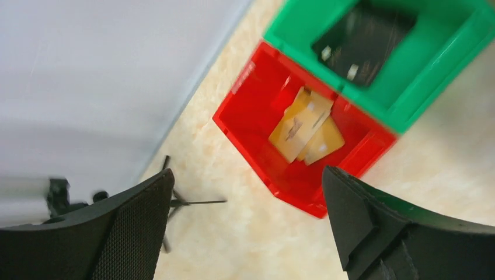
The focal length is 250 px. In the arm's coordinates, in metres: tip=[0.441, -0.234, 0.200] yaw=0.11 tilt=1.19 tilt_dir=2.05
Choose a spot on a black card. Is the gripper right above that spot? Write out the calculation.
Black card: pixel (353, 49)
Where the gripper would land: (357, 178)
Offset right in the picture ~ 0.010 m
Offset up in the picture ~ 0.148 m
Picture right, in the arm's axes = (cos(yaw), sin(yaw)) = (cos(0.11), sin(0.11)) = (0.994, 0.110)
Picture up, in the arm's axes = (-sin(yaw), cos(yaw)) = (-0.110, 0.994)
Move = offset right * picture right + offset up * picture up = 0.010 * (0.994, 0.110) + 0.148 * (-0.110, 0.994) = (-0.006, 0.148) m
Target = tip + move = (0.441, -0.234) + (-0.006, 0.148) = (0.435, -0.086) m
Distance to move = sqrt((-0.006)**2 + 0.148**2) = 0.148 m
Lined up (within 0.02 m)? 0.148 >= 0.02, so no
